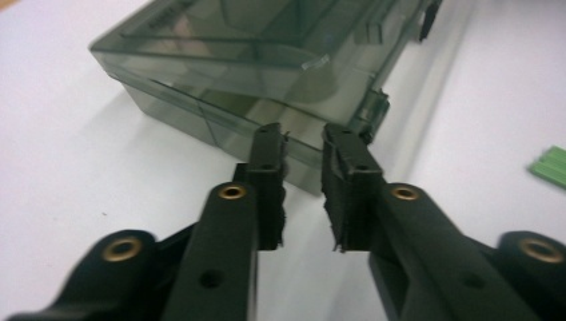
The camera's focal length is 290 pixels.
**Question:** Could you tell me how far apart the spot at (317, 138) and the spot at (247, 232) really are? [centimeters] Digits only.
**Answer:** 10.8

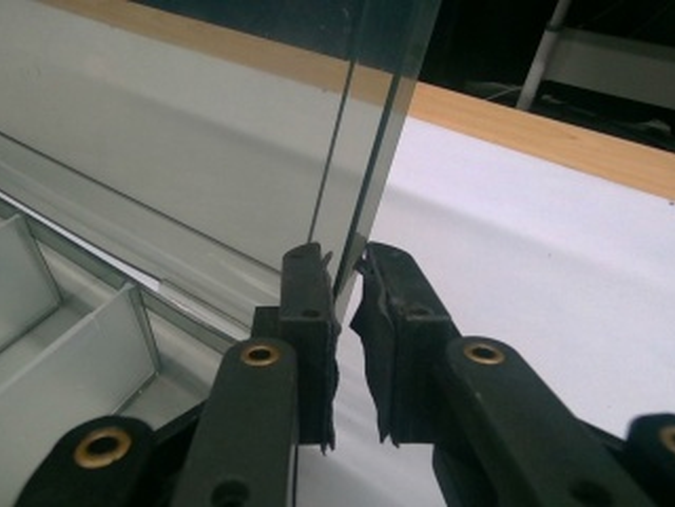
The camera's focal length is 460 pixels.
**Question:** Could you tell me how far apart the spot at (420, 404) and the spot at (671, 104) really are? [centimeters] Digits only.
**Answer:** 165.2

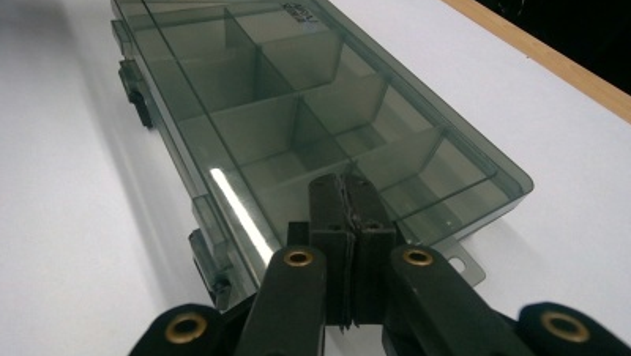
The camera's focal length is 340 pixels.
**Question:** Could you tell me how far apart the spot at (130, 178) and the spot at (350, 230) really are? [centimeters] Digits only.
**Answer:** 14.2

